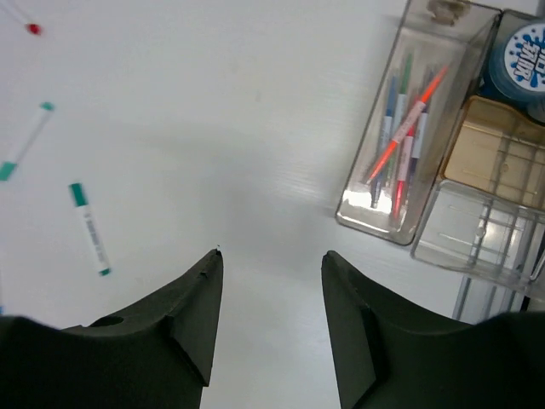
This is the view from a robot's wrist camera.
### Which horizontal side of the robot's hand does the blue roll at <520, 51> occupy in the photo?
right

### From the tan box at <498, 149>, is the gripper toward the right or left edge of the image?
left

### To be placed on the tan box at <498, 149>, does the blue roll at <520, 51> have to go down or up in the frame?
down

